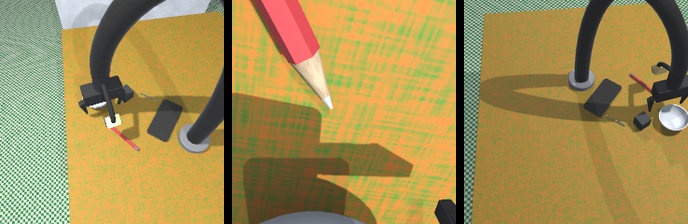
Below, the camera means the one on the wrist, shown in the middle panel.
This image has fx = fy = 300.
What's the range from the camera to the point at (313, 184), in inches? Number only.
4.9
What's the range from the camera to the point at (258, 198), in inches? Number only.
4.9
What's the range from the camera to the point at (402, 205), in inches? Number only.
5.4
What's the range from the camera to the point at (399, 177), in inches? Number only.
5.1
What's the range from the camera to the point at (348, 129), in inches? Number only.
4.4
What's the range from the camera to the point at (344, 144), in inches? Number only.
4.6
